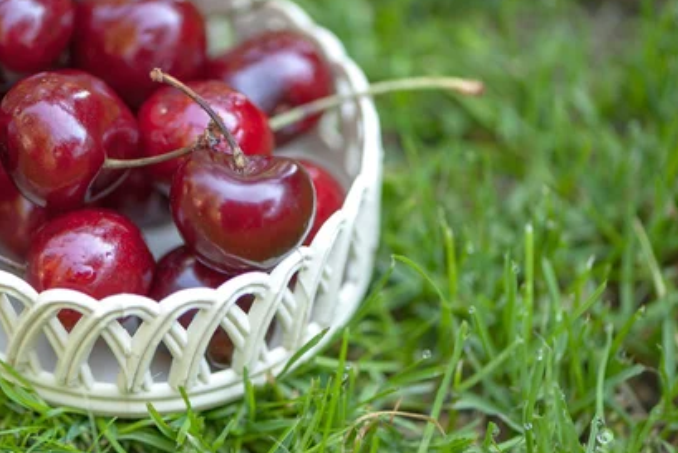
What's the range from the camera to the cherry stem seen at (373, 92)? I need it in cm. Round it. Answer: Somewhere near 29 cm.
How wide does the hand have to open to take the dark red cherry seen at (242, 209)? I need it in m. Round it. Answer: Close to 0.02 m.
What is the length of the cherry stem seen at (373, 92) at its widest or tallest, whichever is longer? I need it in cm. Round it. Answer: Best guess, 4 cm.
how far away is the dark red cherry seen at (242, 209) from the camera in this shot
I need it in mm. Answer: Maybe 255 mm.
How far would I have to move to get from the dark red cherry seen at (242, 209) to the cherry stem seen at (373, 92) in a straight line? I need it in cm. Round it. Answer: It comes to 5 cm.
